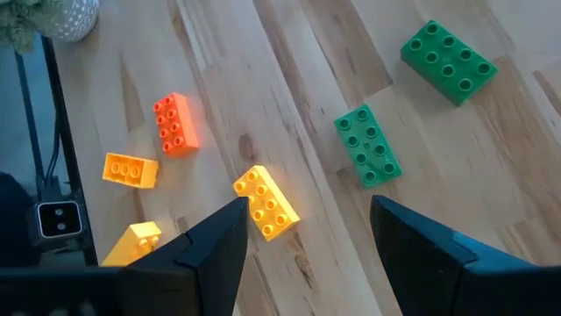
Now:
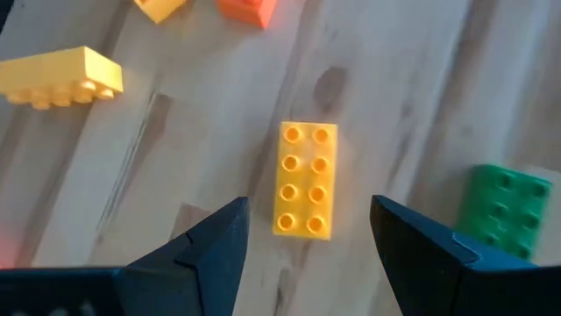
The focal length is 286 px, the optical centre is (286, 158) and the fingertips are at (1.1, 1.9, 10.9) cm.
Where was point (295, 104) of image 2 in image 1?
[237, 168]
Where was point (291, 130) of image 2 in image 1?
[237, 185]
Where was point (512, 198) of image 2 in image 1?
[354, 128]
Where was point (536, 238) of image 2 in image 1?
[382, 140]
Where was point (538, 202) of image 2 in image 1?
[368, 118]
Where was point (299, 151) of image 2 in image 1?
[247, 192]
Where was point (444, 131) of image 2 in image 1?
[311, 120]
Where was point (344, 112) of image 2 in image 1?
[261, 152]
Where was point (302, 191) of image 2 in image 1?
[263, 209]
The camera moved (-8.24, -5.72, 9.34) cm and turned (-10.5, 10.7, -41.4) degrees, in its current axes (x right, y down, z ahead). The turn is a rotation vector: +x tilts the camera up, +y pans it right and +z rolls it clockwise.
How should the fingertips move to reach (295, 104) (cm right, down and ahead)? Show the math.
Match in image 1: (237, 168)
Lens distortion: small
With the camera's turn undone = (237, 168) rotated by (10.5, -10.7, 41.4) degrees = (208, 62)
Parallax in x = 208 - 295 = -87 px
Pixels from centre = 208 - 286 = -78 px
Depth = (focal length * move right - pixels from centre * move ahead) / parallax = (286 * (-8.24) - (-78) * 9.34) / (-87) = (-2356.64 - (-728.52)) / (-87) = -1628.12 / (-87) = 18.7 cm
Right of the camera = (x - centre x) * depth / focal length = (295 - 286) * 18.7 / 286 = 0.6 cm
Down from the camera = (y - centre y) * depth / focal length = (104 - 158) * 18.7 / 286 = -3.5 cm
From the fingertips = (right, down, depth) - fingertips = (0.6, -3.5, 18.7) - (1.1, 1.9, 10.9) = (-0.5, -5.4, 7.8) cm
Would the fingertips close on that exact spot? no
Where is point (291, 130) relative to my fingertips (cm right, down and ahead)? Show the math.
Match in image 1: (237, 185)
Lens distortion: small
With the camera's turn undone = (237, 185) rotated by (10.5, -10.7, 41.4) degrees = (196, 76)
Parallax in x = 196 - 291 = -95 px
Pixels from centre = 196 - 286 = -90 px
Depth = (focal length * move right - pixels from centre * move ahead) / parallax = (286 * (-8.24) - (-90) * 9.34) / (-95) = (-2356.64 - (-840.6)) / (-95) = -1516.04 / (-95) = 16.0 cm
Right of the camera = (x - centre x) * depth / focal length = (291 - 286) * 16.0 / 286 = 0.3 cm
Down from the camera = (y - centre y) * depth / focal length = (130 - 158) * 16.0 / 286 = -1.6 cm
From the fingertips = (right, down, depth) - fingertips = (0.3, -1.6, 16.0) - (1.1, 1.9, 10.9) = (-0.8, -3.5, 5.1) cm
Would the fingertips close on that exact spot? no
